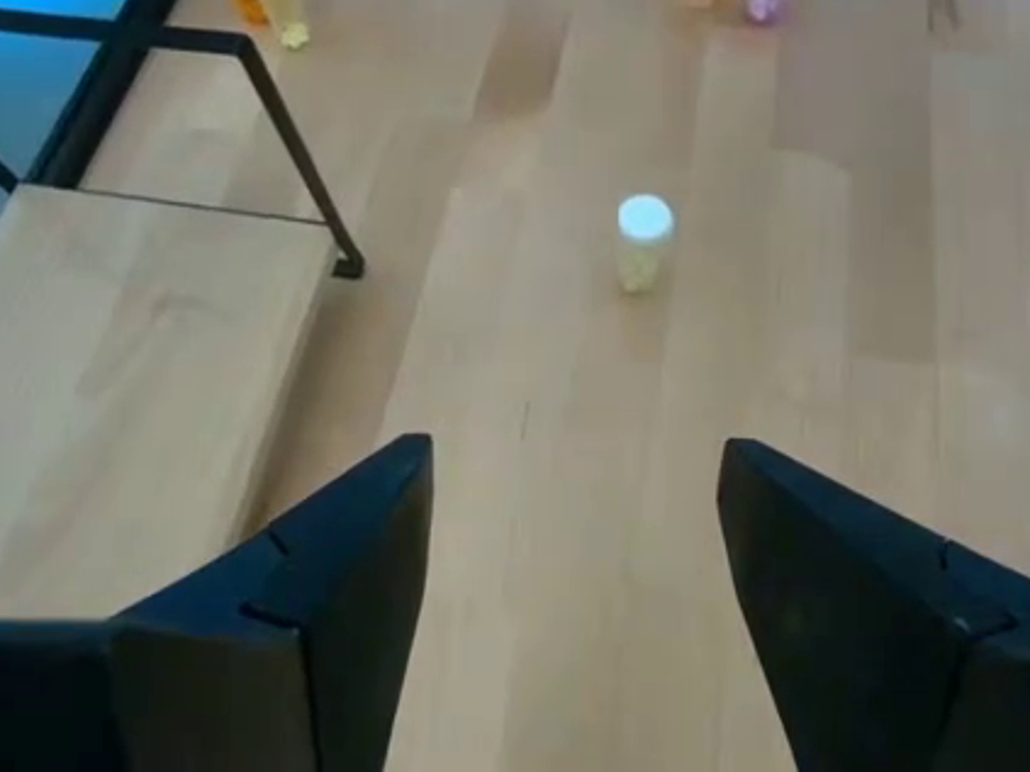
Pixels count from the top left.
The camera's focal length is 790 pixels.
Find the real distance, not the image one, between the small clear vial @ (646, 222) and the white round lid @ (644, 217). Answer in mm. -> Roughly 3mm.
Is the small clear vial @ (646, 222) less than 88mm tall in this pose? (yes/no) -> yes
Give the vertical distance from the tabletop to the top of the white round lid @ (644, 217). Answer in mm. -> Its top is 62mm up.
